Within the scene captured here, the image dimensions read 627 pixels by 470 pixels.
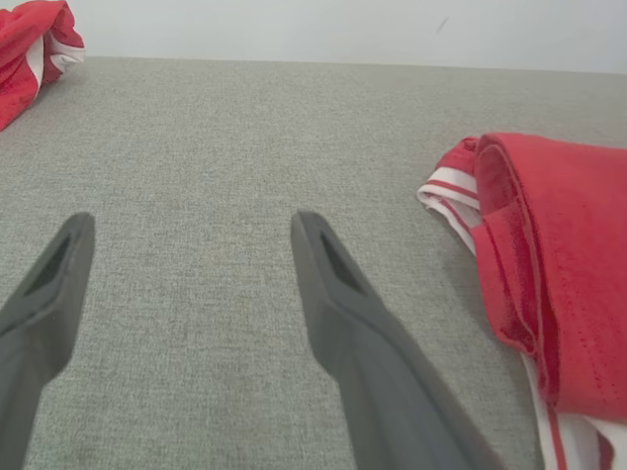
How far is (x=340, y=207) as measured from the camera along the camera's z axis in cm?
26.6

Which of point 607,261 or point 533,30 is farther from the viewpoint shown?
point 533,30

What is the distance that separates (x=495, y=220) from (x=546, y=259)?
0.027 meters

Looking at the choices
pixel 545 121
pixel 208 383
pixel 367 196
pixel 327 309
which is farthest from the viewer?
pixel 545 121

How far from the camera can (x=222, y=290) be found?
0.701ft

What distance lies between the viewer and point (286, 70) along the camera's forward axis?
42.6 centimetres

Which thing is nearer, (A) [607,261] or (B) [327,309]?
(B) [327,309]

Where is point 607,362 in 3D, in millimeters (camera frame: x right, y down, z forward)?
(97, 43, 194)

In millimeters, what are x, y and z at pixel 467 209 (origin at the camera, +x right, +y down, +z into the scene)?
(76, -14, 276)

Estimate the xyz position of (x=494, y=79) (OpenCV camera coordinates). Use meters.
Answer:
(0.150, -0.134, 0.458)

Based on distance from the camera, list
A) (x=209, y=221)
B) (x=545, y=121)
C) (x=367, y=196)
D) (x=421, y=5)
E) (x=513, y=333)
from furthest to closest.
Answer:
(x=421, y=5)
(x=545, y=121)
(x=367, y=196)
(x=209, y=221)
(x=513, y=333)

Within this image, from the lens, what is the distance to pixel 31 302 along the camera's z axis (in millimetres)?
73

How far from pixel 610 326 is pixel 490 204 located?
7.3 cm

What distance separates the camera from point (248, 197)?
260 mm

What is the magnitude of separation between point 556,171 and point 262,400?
0.532 feet

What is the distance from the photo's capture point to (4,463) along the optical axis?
0.196 feet

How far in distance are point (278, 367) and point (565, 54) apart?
64.9 centimetres

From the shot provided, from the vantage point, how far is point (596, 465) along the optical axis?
0.637ft

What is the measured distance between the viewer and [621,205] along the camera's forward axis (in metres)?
0.238

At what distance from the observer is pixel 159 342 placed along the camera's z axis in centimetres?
19.1

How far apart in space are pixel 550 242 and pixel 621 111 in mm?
265

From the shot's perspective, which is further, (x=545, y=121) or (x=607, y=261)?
(x=545, y=121)

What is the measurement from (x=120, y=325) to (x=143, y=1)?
483mm
